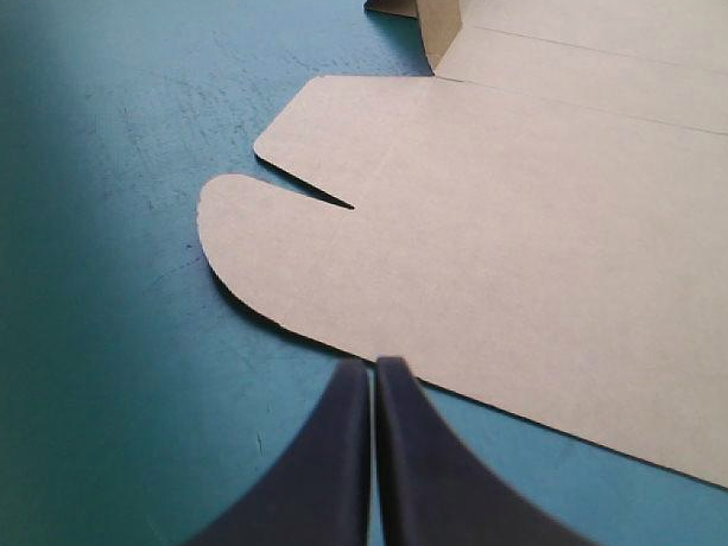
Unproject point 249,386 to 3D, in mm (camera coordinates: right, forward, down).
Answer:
(-58, 301, 57)

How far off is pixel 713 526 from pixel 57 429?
0.298m

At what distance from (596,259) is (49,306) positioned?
32.0cm

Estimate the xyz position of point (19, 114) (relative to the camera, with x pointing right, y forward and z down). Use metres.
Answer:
(-0.267, 0.457, -0.124)

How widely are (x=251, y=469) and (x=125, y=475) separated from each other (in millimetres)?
56

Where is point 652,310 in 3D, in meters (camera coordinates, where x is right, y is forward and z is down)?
(0.162, 0.333, 0.021)

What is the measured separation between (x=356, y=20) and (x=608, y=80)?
23.9cm

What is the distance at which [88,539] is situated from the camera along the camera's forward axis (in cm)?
25.4

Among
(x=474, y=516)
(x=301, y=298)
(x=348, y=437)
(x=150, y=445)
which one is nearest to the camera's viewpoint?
(x=474, y=516)

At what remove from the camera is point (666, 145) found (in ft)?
1.420

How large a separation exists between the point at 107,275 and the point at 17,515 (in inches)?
5.35

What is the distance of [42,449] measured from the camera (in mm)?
280

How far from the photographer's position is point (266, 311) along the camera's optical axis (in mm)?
331

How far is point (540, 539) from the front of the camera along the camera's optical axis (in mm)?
61

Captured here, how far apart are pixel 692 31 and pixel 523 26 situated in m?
0.158

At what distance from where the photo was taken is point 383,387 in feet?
0.337

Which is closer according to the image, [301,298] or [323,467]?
[323,467]

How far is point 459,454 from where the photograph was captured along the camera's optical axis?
82 millimetres

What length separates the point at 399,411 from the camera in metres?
0.094

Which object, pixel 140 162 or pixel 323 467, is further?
pixel 140 162

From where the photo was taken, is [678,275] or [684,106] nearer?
[678,275]

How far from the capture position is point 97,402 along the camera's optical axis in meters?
0.295

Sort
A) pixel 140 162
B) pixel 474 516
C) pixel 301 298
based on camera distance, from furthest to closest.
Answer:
pixel 140 162, pixel 301 298, pixel 474 516
